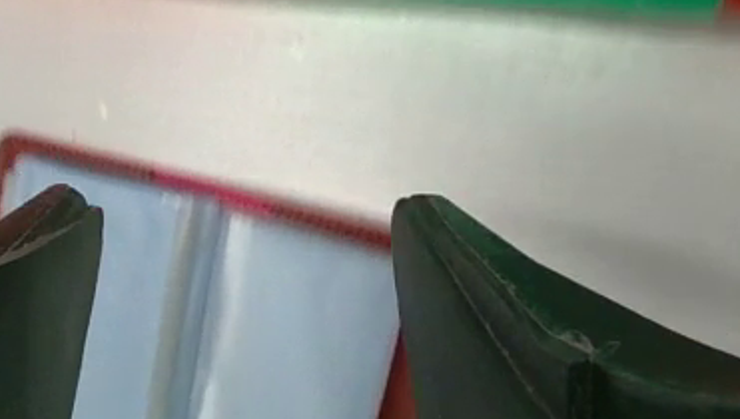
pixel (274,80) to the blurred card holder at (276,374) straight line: 3 inches
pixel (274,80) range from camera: 10 inches
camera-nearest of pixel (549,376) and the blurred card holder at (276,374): Pixel (549,376)
